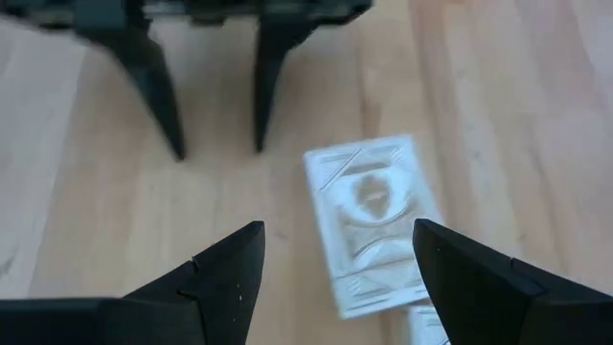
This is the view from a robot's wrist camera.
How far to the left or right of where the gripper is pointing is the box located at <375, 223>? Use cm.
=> right 2.6 centimeters
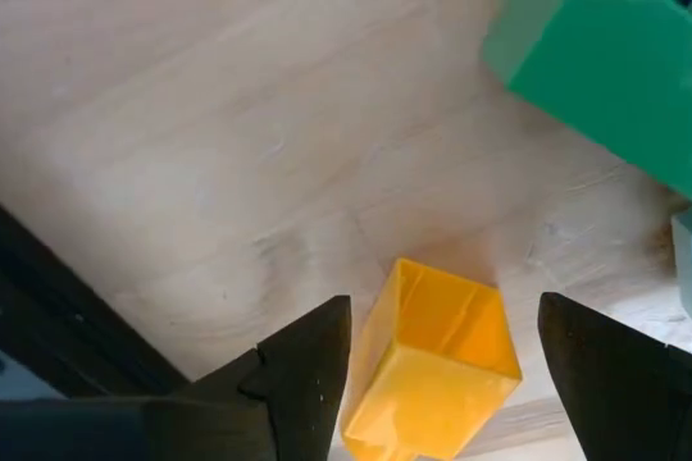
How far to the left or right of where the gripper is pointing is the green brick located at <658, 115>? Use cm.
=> right 2.3 centimeters
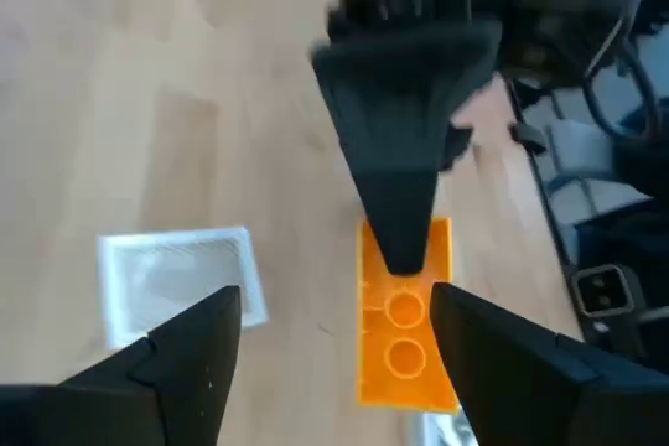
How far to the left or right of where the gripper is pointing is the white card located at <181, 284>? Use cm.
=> left 8.0 centimeters
